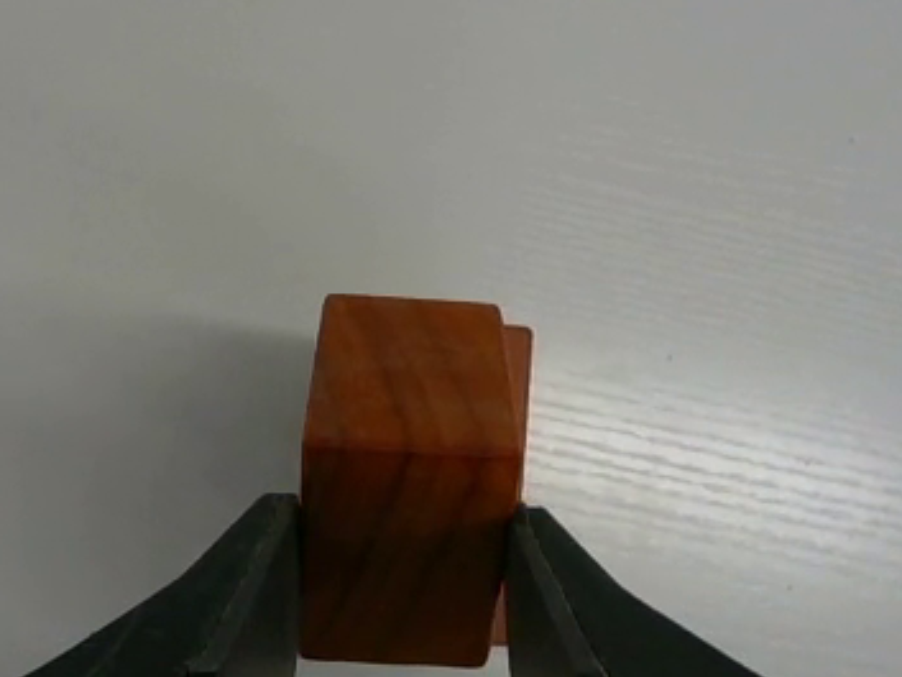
the reddish-brown block @ (415, 415)_width	30mm
the reddish-brown block @ (415, 415) size along longest axis	57mm
the reddish-brown block @ (415, 415) distance to camera	140mm
